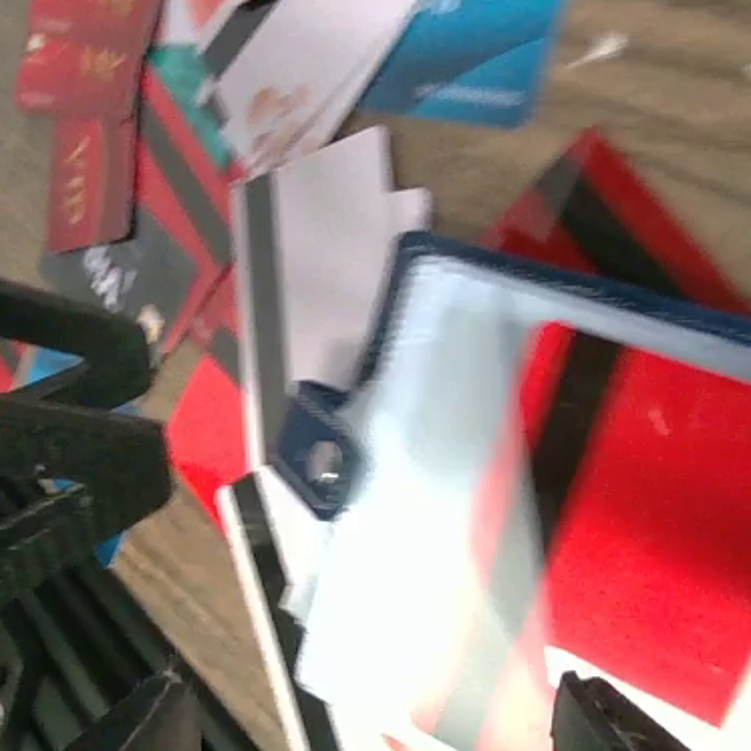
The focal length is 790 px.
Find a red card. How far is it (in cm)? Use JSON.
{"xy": [91, 180], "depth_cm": 27.2}
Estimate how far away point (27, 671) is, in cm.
29.5
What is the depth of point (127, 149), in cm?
25.7
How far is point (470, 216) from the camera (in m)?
0.18
